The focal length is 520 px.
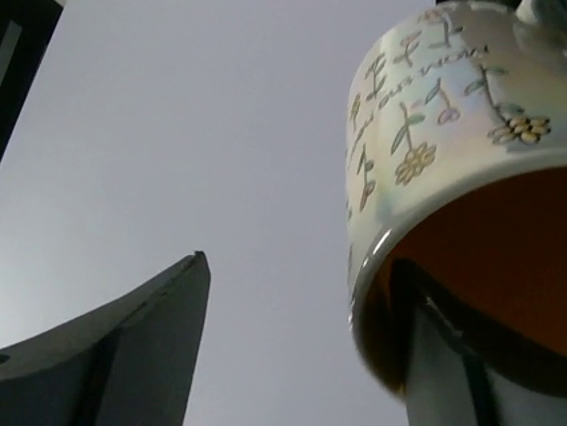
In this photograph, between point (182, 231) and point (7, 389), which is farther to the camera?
point (182, 231)

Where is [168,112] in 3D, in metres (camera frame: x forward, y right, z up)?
(0.723, -0.156, 0.137)

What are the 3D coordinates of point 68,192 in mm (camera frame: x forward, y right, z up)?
(792, -317, 30)

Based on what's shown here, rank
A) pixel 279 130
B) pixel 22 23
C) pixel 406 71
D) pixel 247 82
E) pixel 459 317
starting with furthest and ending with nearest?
1. pixel 22 23
2. pixel 247 82
3. pixel 279 130
4. pixel 406 71
5. pixel 459 317

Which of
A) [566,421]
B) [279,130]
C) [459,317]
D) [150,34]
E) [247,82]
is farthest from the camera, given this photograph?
[150,34]

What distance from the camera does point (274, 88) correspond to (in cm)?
63.6

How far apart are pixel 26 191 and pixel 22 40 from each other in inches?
23.10

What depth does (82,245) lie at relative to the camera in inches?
29.41

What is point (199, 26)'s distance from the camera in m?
0.736

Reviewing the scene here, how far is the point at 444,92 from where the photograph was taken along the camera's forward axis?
0.469 feet

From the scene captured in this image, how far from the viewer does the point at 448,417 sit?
84 millimetres

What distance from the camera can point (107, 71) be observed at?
32.20 inches

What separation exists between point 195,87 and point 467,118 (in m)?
0.619

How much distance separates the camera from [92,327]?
0.311 ft

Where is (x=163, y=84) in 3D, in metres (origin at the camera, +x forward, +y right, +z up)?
(0.744, -0.168, 0.180)

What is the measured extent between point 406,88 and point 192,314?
0.295 feet

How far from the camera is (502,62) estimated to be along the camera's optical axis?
5.67 inches

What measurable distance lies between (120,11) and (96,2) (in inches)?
2.92

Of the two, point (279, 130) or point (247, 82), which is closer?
point (279, 130)

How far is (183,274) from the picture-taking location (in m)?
0.129

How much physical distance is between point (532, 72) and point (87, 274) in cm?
68.6

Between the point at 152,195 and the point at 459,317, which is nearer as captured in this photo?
the point at 459,317

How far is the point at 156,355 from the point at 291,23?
0.605 m
